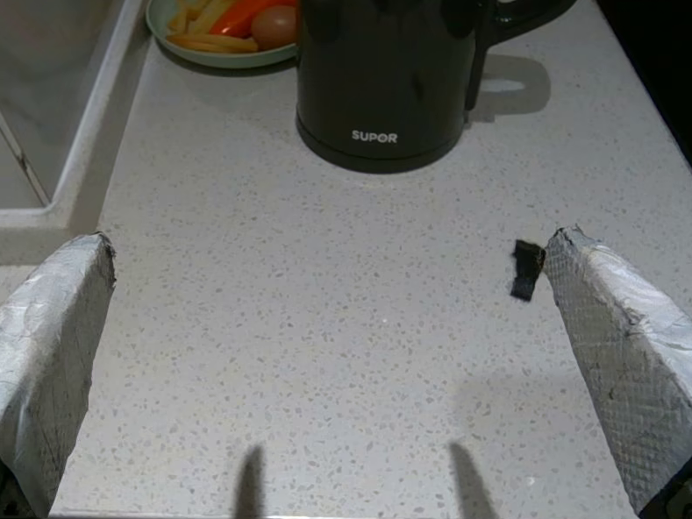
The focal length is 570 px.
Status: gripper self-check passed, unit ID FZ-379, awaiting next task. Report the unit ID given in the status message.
The unit ID is FZ-379.

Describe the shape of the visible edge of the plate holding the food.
The visible edge of the plate is curved and rounded.

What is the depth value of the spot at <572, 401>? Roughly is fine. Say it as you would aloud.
three hundred forty-six millimetres

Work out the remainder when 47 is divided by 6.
Remainder 5

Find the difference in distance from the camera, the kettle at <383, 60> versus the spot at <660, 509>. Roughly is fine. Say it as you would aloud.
two hundred eighty-nine millimetres

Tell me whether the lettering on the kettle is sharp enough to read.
Yes, the lettering is clear enough to read as SUPOR.

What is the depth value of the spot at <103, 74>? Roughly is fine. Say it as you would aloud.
four hundred eighty-eight millimetres

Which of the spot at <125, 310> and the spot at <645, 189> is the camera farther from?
the spot at <645, 189>

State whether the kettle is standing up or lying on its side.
Standing upright

